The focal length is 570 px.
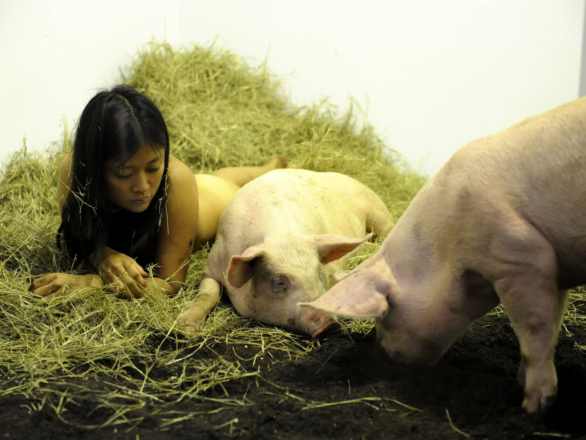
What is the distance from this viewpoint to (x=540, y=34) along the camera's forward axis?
5.28m

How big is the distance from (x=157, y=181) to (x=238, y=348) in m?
1.09

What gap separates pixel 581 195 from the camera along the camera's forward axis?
221cm

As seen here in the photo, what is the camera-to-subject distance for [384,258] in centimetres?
259

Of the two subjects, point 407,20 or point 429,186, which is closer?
point 429,186

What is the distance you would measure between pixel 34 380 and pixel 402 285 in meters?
1.62

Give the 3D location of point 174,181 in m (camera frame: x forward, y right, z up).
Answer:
(3.66, -0.76, 0.24)

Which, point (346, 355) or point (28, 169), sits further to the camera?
point (28, 169)

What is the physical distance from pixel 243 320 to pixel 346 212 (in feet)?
4.69

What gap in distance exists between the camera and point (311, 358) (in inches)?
110

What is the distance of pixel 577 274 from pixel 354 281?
2.99ft

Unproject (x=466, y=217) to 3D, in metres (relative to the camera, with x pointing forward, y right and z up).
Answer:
(2.31, 0.70, 0.01)

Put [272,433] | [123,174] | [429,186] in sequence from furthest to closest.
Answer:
1. [123,174]
2. [429,186]
3. [272,433]

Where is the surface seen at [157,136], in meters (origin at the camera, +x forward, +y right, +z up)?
(3.22, -0.76, 0.47)

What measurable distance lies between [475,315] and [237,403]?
1088mm

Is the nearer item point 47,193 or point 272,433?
point 272,433

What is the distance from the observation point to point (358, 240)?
3.22 meters

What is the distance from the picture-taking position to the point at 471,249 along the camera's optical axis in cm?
230

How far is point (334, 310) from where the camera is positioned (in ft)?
7.52

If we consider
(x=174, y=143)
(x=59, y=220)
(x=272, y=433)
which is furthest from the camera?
(x=174, y=143)

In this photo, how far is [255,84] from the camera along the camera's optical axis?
20.4 feet

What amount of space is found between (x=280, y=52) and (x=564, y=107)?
13.8 feet

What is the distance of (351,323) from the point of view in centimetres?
326
